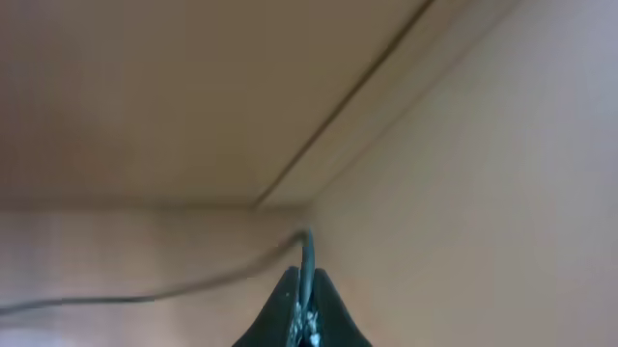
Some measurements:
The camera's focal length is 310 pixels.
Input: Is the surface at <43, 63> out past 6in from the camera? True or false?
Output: true
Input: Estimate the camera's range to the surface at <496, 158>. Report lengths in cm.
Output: approximately 37.9cm
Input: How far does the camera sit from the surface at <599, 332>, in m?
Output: approximately 0.313m
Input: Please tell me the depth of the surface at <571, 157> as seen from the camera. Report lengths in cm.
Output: approximately 33.2cm
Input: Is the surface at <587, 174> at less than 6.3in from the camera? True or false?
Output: false
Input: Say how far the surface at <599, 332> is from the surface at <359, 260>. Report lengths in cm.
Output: approximately 28.4cm
